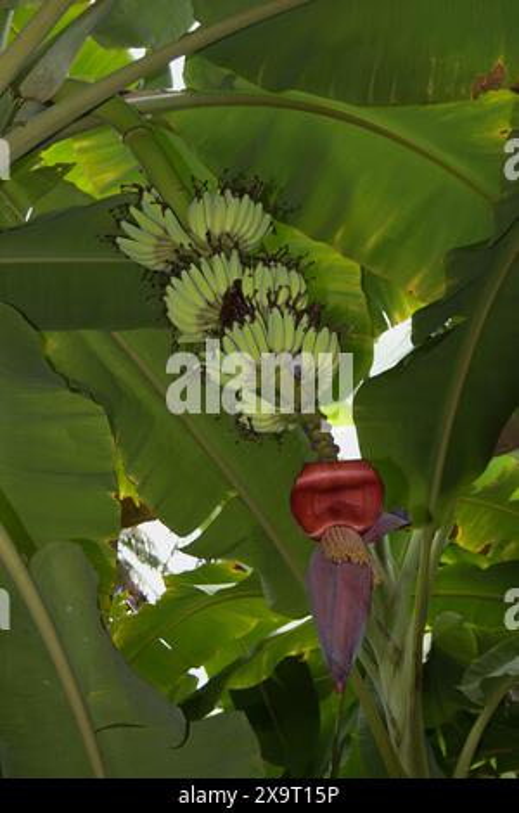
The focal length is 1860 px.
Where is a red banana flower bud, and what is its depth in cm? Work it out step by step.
Location: (339, 552)
Opposite edges: (338, 462), (341, 691)
Span in the image = √((341 - 338)² + (691 - 462)²) = 229 px
True span ≈ 35.0 cm
Depth = focal length · true span / span in the image = 1860 · 35.0 / 229 = 284.3 cm
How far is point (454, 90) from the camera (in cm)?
382.9
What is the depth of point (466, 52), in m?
3.81
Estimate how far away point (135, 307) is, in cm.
376.8
